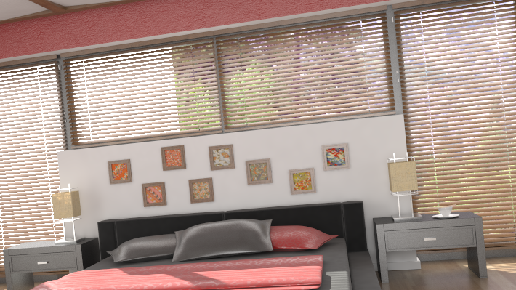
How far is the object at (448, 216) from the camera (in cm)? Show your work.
Endpoints: (432, 216), (459, 215)
Physical size ≈ 19.1 cm
Size in pixels = √((459 - 432)² + (216 - 215)²) = 27 px
Focal length ≈ 640 px
Distance = focal length × physical size / size in pixels = 640 × 19.1 / 27 = 452.7 cm
